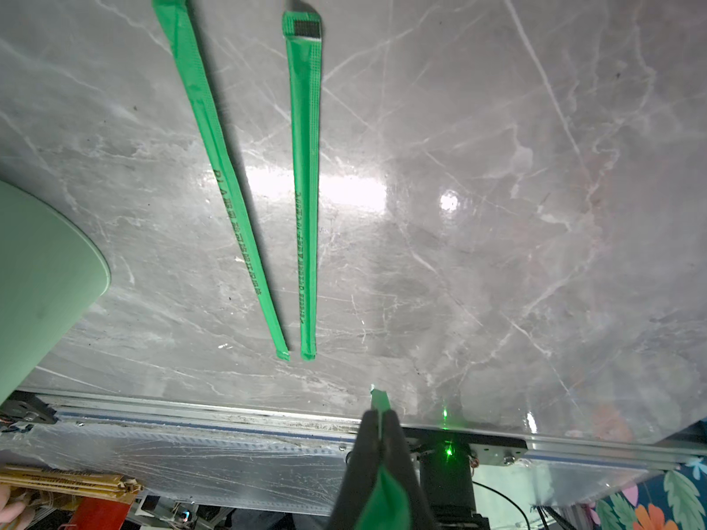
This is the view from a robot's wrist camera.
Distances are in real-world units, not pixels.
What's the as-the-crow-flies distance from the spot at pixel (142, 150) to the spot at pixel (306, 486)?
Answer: Around 602 mm.
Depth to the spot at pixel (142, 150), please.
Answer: Estimated at 157 mm.
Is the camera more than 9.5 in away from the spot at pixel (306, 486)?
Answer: Yep
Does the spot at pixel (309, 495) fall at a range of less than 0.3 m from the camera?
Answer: Nope
